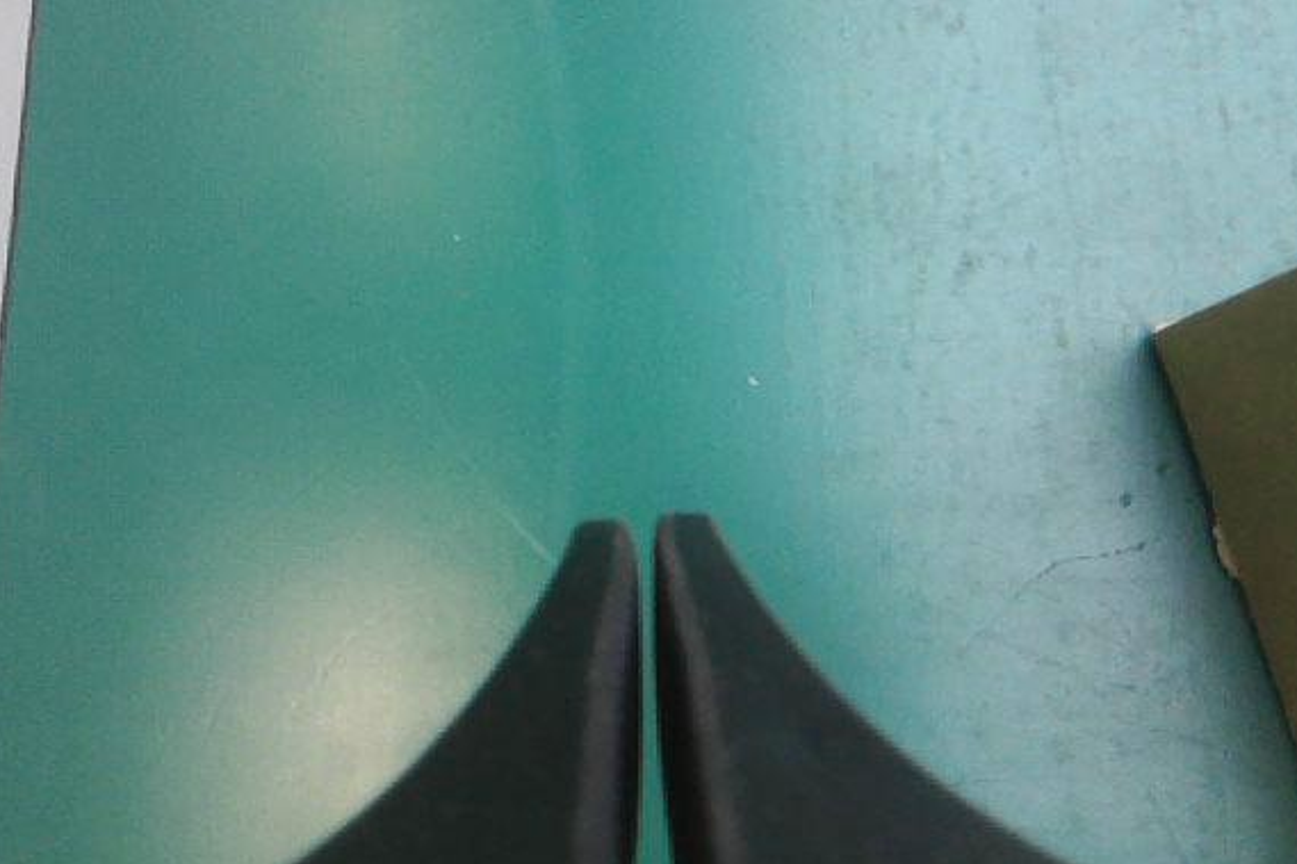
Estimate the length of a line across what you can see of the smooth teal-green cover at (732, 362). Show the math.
Real span ≈ 36.0 cm
Edge pixels: (3, 362), (1152, 362)
Apparent span = 1152 - 3 = 1149 px
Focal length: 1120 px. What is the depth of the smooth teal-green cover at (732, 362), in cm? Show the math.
Depth = focal length × real span / apparent span = 1120 × 36.0 / 1149 = 35.1 cm
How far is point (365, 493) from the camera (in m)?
0.35
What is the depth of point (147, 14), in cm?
39.7
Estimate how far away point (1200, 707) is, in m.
0.30
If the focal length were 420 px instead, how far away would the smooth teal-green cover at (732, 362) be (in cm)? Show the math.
Depth = focal length × real span / apparent span = 420 × 36.0 / 1149 = 13.2 cm
